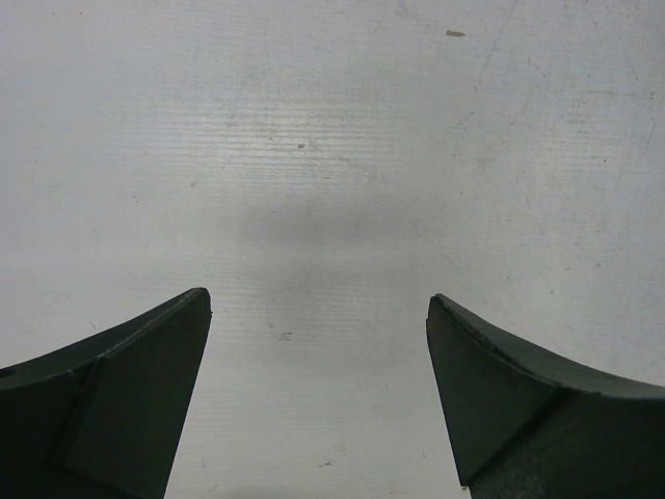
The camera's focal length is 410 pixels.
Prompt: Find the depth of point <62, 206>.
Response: 0.263 meters

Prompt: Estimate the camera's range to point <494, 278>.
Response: 0.294 meters

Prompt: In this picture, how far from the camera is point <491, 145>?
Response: 0.278 meters

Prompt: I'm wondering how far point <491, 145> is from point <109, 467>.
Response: 0.276 meters

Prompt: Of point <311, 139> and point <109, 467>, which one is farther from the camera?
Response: point <311, 139>

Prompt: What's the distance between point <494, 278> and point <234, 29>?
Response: 0.241 meters

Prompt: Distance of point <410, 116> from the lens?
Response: 0.271 meters

